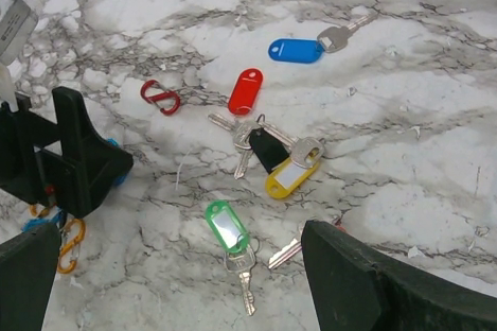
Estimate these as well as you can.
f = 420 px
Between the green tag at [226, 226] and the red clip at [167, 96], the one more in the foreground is the green tag.
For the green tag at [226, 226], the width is 2.2 centimeters.
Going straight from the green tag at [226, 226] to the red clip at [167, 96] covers 14.3 centimeters.
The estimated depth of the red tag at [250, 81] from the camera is 36.9 centimeters.
